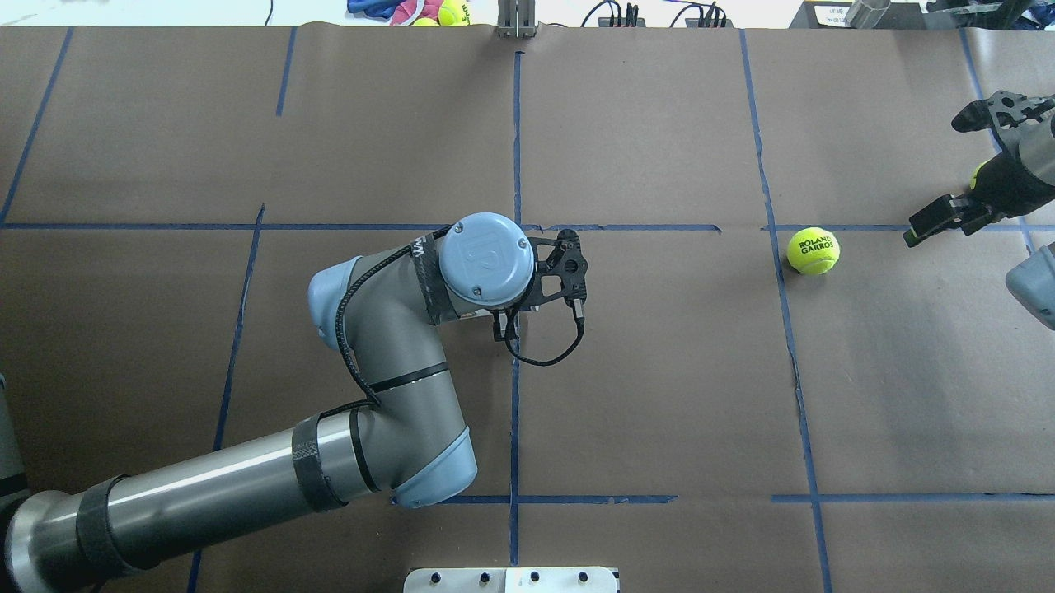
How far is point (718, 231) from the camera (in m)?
0.898
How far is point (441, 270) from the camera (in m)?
0.474
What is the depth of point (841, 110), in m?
0.980
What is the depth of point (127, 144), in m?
0.941
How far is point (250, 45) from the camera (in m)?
1.023
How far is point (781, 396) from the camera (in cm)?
80.7
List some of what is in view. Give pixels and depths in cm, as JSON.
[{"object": "yellow tennis ball", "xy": [810, 250], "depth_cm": 82.2}, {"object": "yellow tennis ball on desk", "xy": [450, 12], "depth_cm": 111.6}, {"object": "blue and pink cloth", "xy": [400, 11], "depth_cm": 116.9}, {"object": "aluminium frame post", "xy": [517, 18], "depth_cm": 99.2}]
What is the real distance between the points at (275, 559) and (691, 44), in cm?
103.7
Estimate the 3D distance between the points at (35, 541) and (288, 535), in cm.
32.6
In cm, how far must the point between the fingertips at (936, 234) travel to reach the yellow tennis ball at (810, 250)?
15.8
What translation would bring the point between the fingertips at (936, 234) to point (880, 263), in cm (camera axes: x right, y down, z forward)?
-1.3, 3.3, 10.4
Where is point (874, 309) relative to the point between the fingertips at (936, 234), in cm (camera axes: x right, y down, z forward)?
-4.0, 10.3, 7.3
